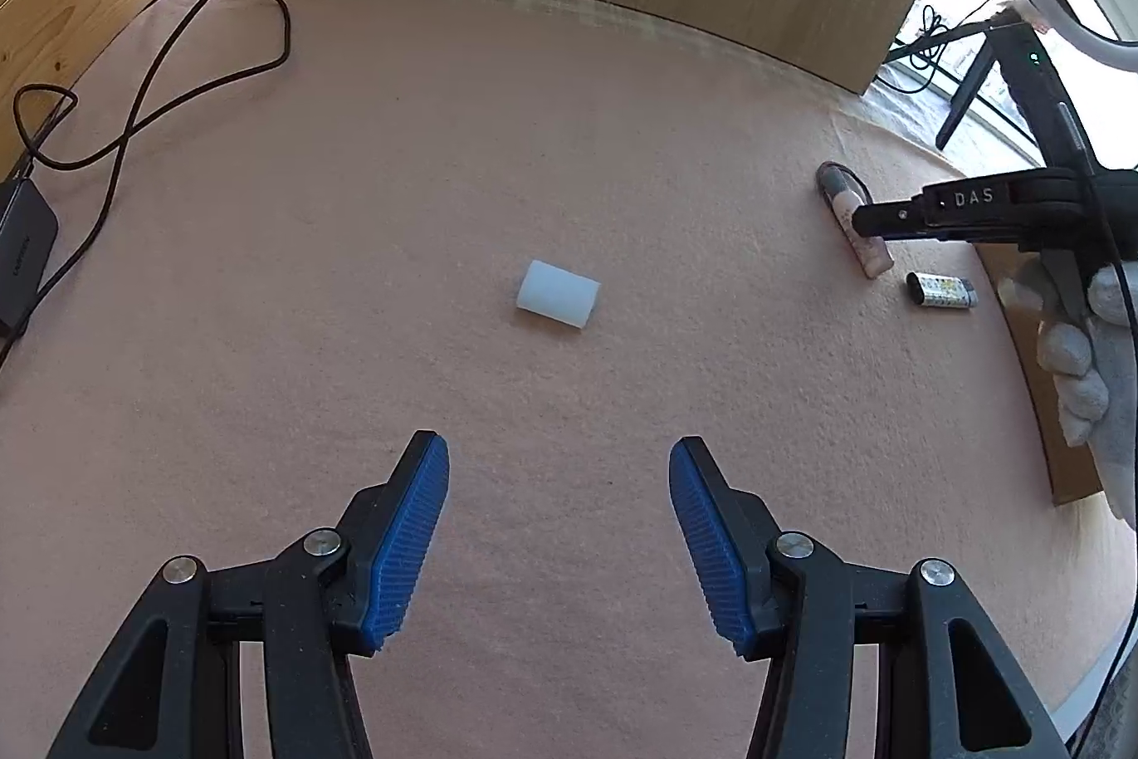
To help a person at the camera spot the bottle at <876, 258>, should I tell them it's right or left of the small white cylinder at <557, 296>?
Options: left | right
right
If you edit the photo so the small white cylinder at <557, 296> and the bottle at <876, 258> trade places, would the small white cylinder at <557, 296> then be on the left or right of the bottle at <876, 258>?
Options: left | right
right
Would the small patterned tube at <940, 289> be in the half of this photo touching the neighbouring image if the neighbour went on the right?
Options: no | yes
yes
